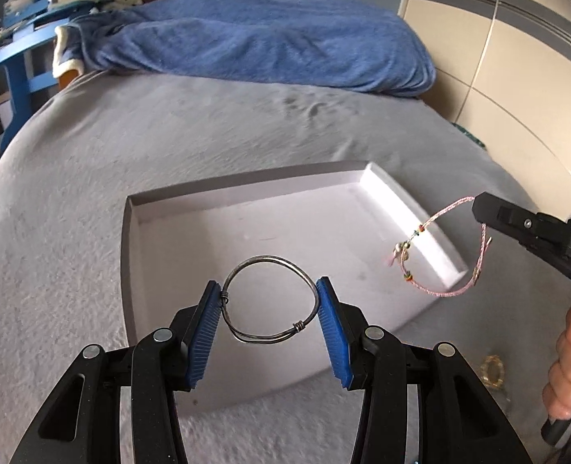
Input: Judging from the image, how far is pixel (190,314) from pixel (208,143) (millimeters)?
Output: 307 millimetres.
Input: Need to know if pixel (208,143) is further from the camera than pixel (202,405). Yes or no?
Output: Yes.
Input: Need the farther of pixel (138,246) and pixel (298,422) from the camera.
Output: Pixel (138,246).
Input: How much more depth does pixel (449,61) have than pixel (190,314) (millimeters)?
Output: 956 millimetres.
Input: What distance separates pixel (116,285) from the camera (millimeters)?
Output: 174 millimetres.
